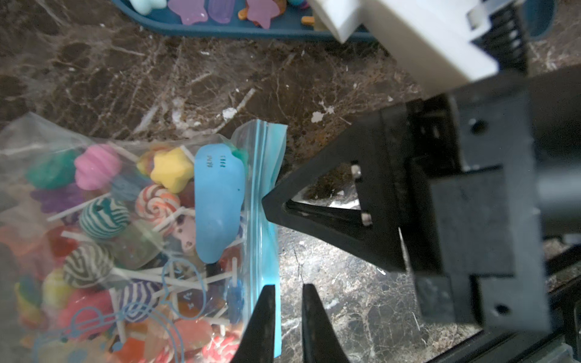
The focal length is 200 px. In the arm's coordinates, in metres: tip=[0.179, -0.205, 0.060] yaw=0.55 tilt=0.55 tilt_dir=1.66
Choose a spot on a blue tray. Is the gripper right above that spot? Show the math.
Blue tray: pixel (162, 20)
Spot straight below the gripper: (273, 267)
Error right in the picture ≈ -0.064 m
Error up in the picture ≈ 0.141 m
Picture right, in the arm's axes = (cos(yaw), sin(yaw)) = (cos(0.55), sin(0.55)) = (0.853, 0.523)
Picture up, in the arm's axes = (-sin(yaw), cos(yaw)) = (-0.523, 0.853)
Move = error right · picture right + error up · picture up = -0.064 · (0.853, 0.523) + 0.141 · (-0.523, 0.853) = (-0.128, 0.087) m
Target = tip + move = (0.179, -0.205) + (-0.128, 0.087) = (0.051, -0.118) m
Distance to move = √((-0.128)² + 0.087²) = 0.155 m
Lined up (within 0.02 m)? 0.155 ≥ 0.02, so no
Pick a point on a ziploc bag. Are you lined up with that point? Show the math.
Ziploc bag: pixel (119, 228)
Spot straight below the gripper: (273, 267)
Error right in the picture ≈ -0.082 m
Error up in the picture ≈ 0.028 m
Picture right, in the arm's axes = (cos(yaw), sin(yaw)) = (cos(0.55), sin(0.55)) = (0.853, 0.523)
Picture up, in the arm's axes = (-sin(yaw), cos(yaw)) = (-0.523, 0.853)
Move = error right · picture right + error up · picture up = -0.082 · (0.853, 0.523) + 0.028 · (-0.523, 0.853) = (-0.085, -0.019) m
Target = tip + move = (0.179, -0.205) + (-0.085, -0.019) = (0.094, -0.224) m
Distance to move = √((-0.085)² + (-0.019)²) = 0.087 m
Lined up (within 0.02 m)? 0.087 ≥ 0.02, so no
